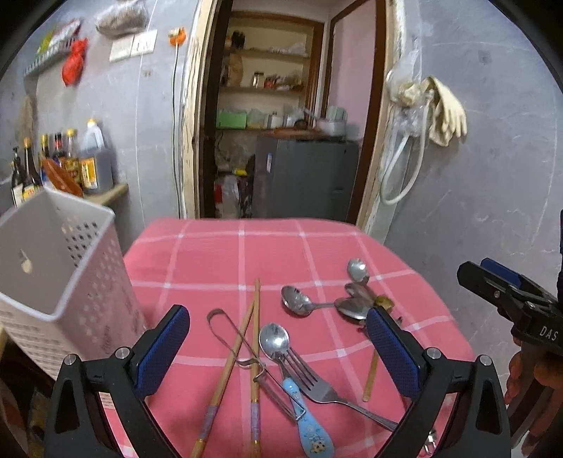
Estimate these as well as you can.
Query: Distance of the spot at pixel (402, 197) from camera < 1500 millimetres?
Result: Yes
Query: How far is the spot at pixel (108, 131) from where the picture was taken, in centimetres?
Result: 47.7
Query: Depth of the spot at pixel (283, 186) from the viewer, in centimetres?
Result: 110.3
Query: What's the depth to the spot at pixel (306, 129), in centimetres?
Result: 119.9
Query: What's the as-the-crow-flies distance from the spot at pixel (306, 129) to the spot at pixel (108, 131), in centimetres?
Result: 108.7
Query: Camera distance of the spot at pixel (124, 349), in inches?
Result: 2.5
